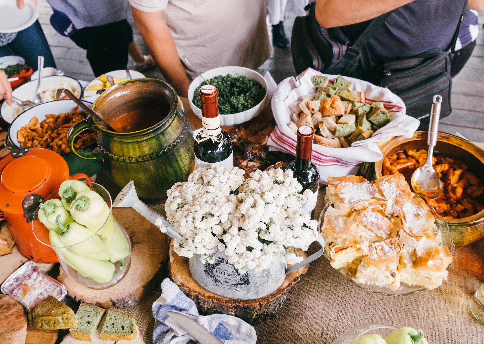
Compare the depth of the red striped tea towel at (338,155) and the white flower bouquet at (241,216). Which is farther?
the red striped tea towel

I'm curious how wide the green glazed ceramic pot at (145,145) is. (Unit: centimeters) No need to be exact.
26 cm

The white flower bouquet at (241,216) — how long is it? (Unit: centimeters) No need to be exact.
25 cm

